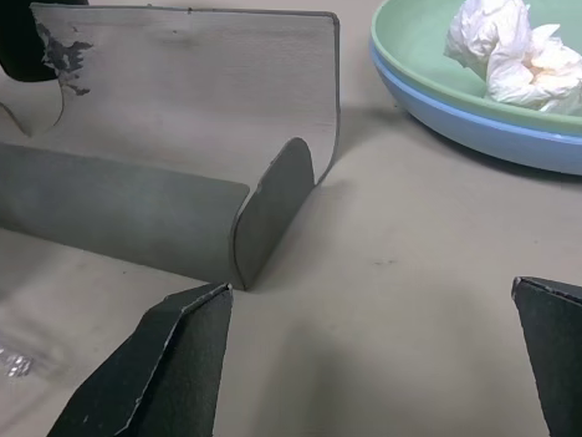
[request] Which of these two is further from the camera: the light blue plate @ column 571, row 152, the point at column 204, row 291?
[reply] The light blue plate @ column 571, row 152.
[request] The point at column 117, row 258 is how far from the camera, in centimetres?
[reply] Around 16.7 cm.
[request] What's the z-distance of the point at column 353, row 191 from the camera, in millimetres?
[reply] Around 180 mm.
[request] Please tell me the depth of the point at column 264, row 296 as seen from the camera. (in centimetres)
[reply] Around 14.7 cm.
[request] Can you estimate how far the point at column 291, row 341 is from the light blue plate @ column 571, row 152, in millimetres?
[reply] Around 106 mm.
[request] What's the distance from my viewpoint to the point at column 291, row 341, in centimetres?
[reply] Around 13.4 cm.
